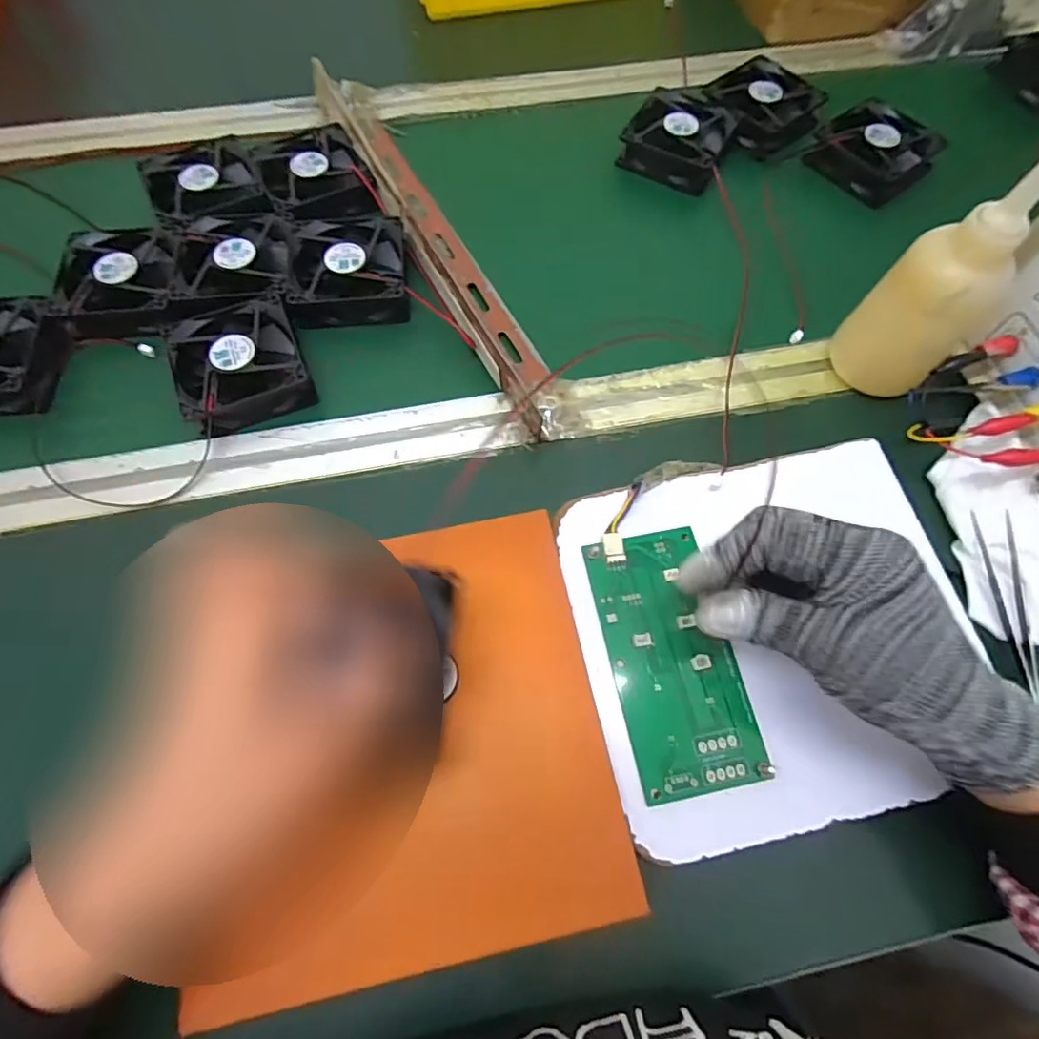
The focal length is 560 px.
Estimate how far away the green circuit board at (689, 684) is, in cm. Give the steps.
Opposite edges: (644, 534), (711, 793)
Physical size ≈ 14.1 cm
Size in pixels = √((711 − 644)² + (793 − 534)²) = 268 px
Distance = focal length × physical size / size in pixels = 560 × 14.1 / 268 = 29.5 cm
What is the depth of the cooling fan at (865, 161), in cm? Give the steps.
Opposite edges: (831, 119), (920, 180)
Physical size ≈ 9.0 cm
Size in pixels = √((920 − 831)² + (180 − 119)²) = 108 px
Distance = focal length × physical size / size in pixels = 560 × 9.0 / 108 = 46.7 cm
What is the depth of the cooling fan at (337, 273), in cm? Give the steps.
Opposite edges: (284, 299), (410, 300)
Physical size ≈ 9.2 cm
Size in pixels = √((410 − 284)² + (300 − 299)²) = 126 px
Distance = focal length × physical size / size in pixels = 560 × 9.2 / 126 = 40.9 cm
